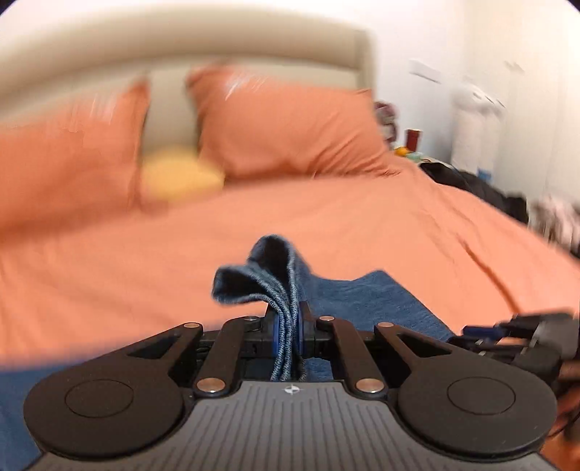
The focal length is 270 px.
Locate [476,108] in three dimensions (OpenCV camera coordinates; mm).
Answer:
(985, -691, 1030)

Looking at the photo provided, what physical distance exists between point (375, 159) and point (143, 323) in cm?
84.0

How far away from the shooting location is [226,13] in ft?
2.270

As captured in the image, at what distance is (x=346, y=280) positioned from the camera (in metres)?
0.325

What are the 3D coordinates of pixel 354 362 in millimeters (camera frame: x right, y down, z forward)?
(18, 35, 69)

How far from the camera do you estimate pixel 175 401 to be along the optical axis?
5.0 cm

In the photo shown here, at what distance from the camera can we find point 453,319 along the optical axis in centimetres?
26.9

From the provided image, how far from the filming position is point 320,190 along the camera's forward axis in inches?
24.91

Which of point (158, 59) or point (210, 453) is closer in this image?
point (210, 453)

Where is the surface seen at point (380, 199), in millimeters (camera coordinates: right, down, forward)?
(211, -94, 593)

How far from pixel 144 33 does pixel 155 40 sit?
5.1cm

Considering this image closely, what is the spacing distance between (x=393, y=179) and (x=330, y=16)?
83.9 cm

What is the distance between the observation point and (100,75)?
1.962 ft

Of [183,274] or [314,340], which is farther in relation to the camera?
[183,274]

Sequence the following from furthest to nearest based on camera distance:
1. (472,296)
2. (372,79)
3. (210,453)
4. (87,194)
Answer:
(372,79)
(87,194)
(472,296)
(210,453)

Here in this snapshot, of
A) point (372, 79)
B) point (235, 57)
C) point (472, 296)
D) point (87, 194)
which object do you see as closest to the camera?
point (472, 296)

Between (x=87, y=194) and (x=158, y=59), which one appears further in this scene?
(x=158, y=59)

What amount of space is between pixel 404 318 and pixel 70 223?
689 millimetres

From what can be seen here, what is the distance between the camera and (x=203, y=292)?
0.321 m

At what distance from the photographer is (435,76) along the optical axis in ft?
4.057

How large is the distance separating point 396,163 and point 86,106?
1.104 metres

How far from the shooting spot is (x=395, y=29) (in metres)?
1.012

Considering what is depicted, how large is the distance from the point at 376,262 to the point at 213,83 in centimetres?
71.1
